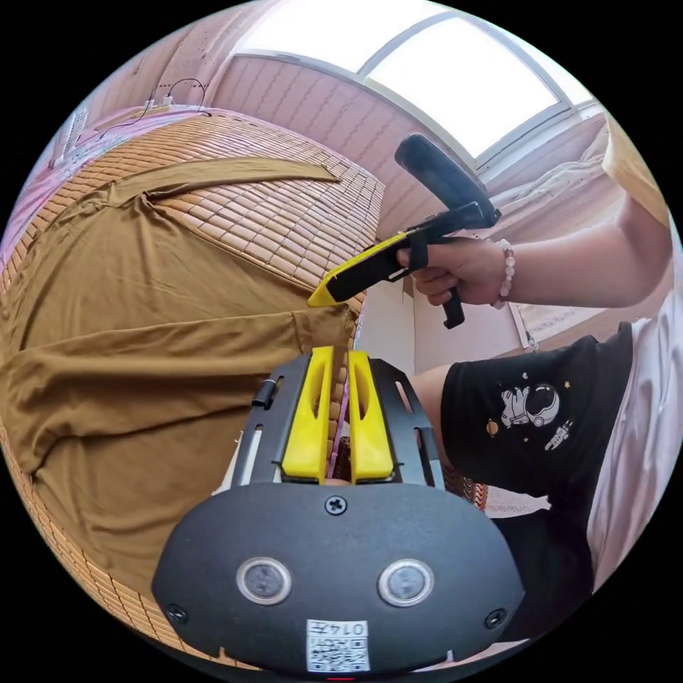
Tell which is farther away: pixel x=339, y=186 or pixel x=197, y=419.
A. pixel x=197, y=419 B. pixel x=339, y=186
B
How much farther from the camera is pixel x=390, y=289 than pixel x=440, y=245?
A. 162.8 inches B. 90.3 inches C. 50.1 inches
C
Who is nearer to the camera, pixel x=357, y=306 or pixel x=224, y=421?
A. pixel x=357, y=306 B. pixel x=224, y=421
B
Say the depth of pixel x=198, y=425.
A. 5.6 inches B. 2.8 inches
A
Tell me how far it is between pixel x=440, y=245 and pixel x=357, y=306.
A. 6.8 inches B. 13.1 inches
A
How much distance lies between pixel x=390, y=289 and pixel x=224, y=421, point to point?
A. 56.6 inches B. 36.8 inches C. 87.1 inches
A
